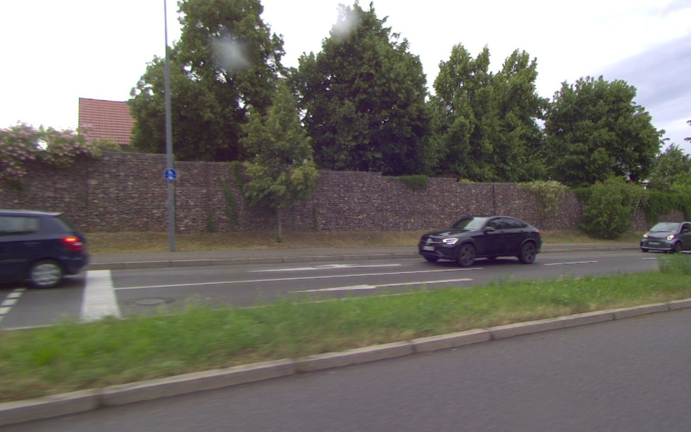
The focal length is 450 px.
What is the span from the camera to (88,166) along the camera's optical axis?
17092mm

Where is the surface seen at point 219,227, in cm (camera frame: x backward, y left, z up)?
(-1923, 524, -48)

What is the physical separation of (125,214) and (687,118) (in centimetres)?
1992

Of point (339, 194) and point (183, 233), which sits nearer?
point (183, 233)

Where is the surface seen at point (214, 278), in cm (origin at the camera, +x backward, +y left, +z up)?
(-1012, 286, -132)

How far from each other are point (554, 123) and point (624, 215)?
1072cm

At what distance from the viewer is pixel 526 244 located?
50.6ft

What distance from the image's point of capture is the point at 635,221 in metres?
33.1

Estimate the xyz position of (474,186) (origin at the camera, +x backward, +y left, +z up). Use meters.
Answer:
(-26.52, -7.66, 1.71)

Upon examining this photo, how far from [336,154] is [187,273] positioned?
1472 centimetres

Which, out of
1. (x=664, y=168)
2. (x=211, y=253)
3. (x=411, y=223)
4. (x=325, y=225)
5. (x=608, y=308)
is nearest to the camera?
(x=608, y=308)

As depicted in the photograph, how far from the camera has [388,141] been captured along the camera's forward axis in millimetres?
24926

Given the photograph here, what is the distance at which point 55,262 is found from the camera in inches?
361

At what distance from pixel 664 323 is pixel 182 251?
12.4m

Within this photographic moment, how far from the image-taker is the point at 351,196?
22.5 metres

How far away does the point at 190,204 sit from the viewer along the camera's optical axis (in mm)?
18744

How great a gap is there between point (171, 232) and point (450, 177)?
15.5 m

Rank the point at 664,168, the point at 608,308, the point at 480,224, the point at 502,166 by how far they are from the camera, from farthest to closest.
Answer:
the point at 664,168 > the point at 502,166 > the point at 480,224 > the point at 608,308

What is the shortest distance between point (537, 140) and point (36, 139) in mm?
33349

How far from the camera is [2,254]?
8712 millimetres

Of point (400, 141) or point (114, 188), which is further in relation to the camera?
point (400, 141)

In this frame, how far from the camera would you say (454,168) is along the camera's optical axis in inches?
1187

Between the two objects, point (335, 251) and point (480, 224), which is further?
point (480, 224)
